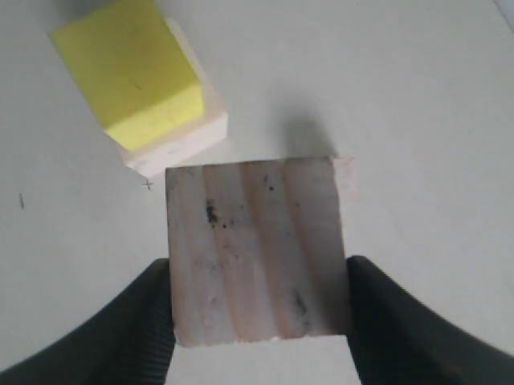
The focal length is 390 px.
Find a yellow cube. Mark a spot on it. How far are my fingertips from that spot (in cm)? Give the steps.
Where the fingertips would meet: pixel (260, 288), depth: about 12.0 cm
Yellow cube: pixel (132, 72), depth: about 21.8 cm
Ahead = object depth - fingertip depth = 21.8 - 12.0 = 9.8 cm
Right of the fingertips: about -6.9 cm
Down from the fingertips: about -9.1 cm
Distance = sqrt(ahead^2 + right^2 + down^2) = sqrt(9.8^2 + (-6.9)^2 + (-9.1)^2) = 15.0 cm
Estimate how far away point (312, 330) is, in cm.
7.8
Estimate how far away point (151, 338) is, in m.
0.091
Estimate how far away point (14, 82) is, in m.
0.350
